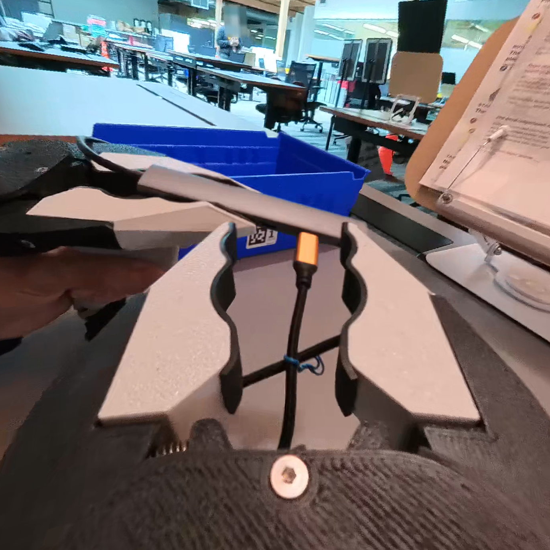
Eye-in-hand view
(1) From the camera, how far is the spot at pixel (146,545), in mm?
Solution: 47 mm.
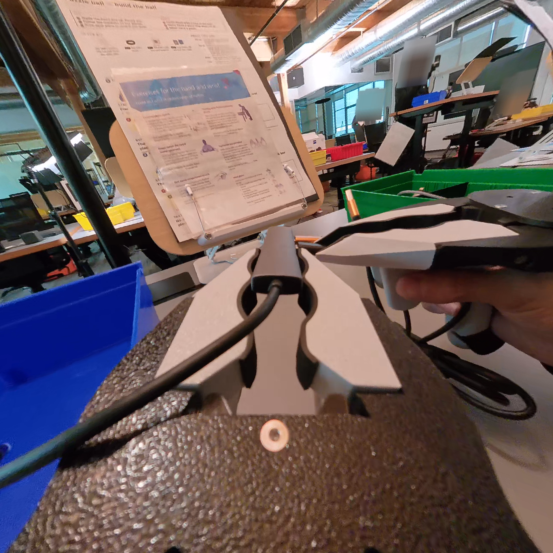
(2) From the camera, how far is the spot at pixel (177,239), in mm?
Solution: 359 mm.
